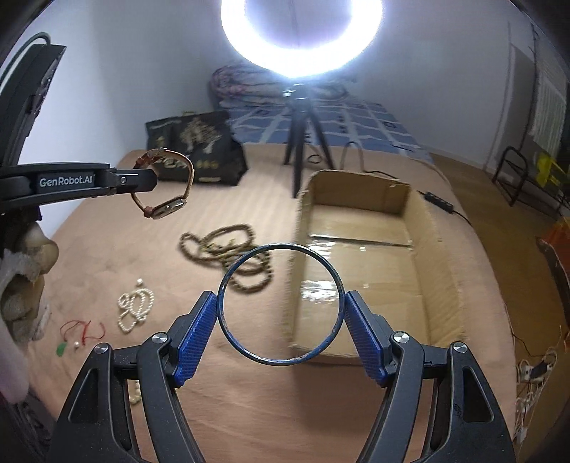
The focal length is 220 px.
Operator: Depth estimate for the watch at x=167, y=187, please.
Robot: About 438 mm
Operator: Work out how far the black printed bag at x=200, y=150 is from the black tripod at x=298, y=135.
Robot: About 196 mm
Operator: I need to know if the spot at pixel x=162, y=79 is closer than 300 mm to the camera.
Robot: No
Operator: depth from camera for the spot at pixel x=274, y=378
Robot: About 182 mm
